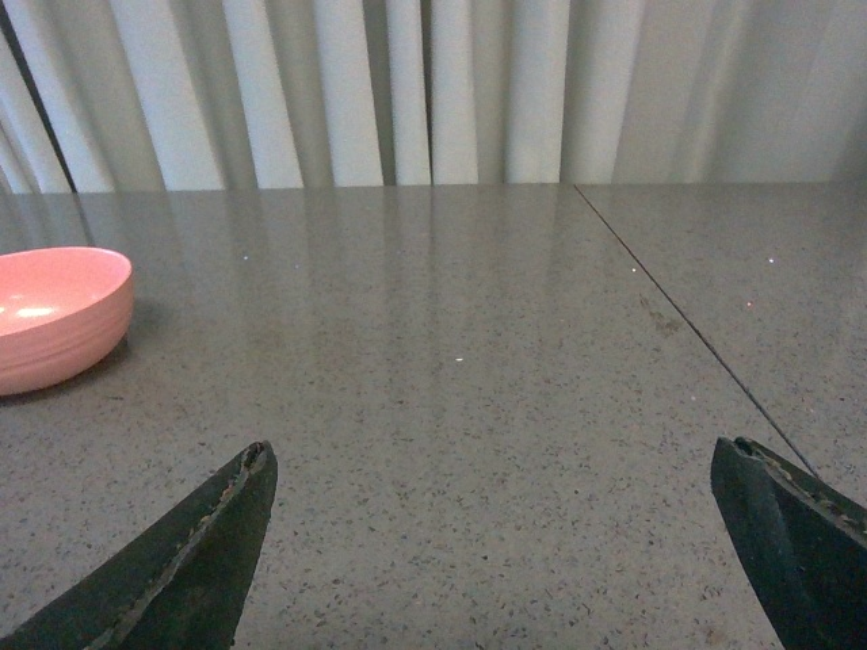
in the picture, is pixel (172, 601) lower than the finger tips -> Yes.
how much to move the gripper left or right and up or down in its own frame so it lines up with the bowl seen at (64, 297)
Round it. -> Go 0.27 m left and 0.10 m down.
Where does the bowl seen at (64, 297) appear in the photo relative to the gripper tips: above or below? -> In the photo, the bowl seen at (64, 297) is above the gripper tips.
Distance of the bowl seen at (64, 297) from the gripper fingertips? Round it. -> I estimate 0.40 m.
